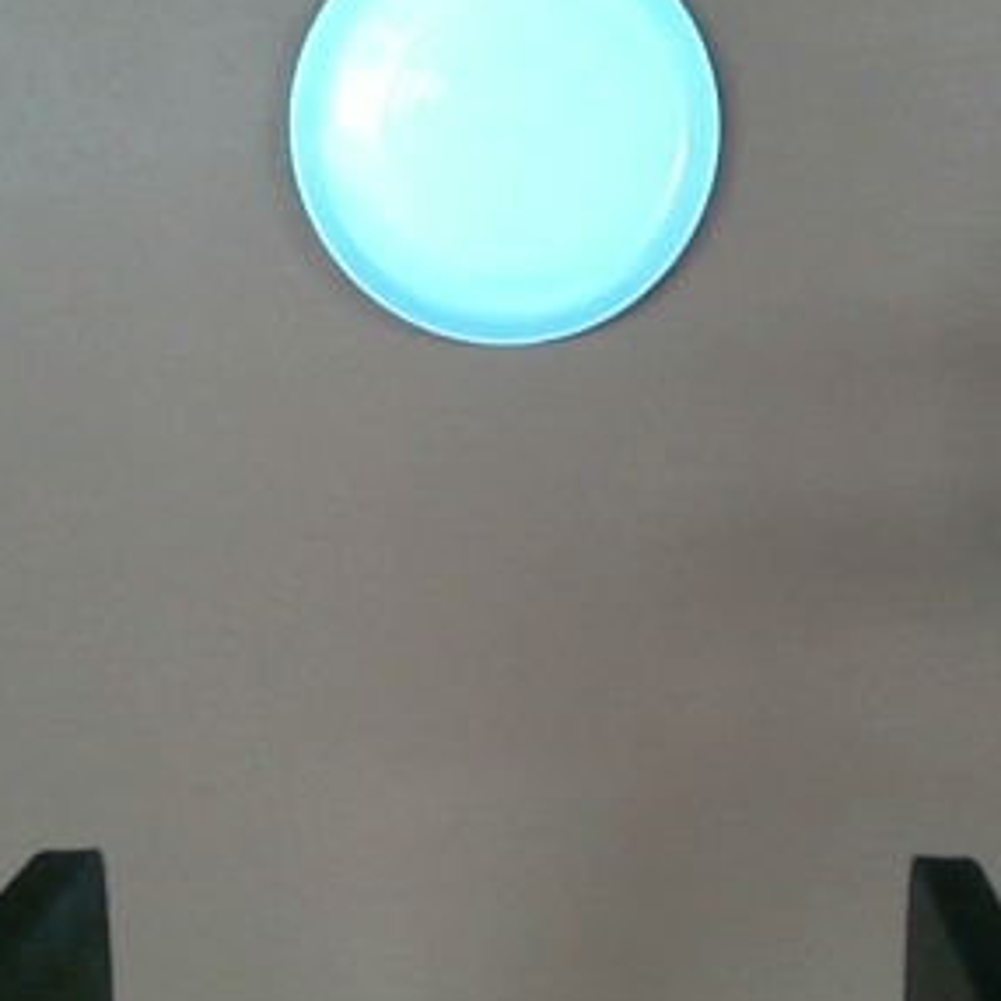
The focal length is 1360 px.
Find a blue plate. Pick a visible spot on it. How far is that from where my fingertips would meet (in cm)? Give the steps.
Where the fingertips would meet: pixel (507, 933), depth ≈ 16.4 cm
Blue plate: pixel (505, 106), depth ≈ 59.1 cm
Ahead = object depth - fingertip depth = 59.1 - 16.4 = 42.7 cm
Right of the fingertips ≈ -2.7 cm
Down from the fingertips ≈ -19.9 cm
Total distance = √(ahead² + right² + down²) = √(42.7² + (-2.7)² + (-19.9)²) = 47.2 cm
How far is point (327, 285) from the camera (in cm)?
61.2
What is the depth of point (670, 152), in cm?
59.4
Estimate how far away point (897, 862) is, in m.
0.663
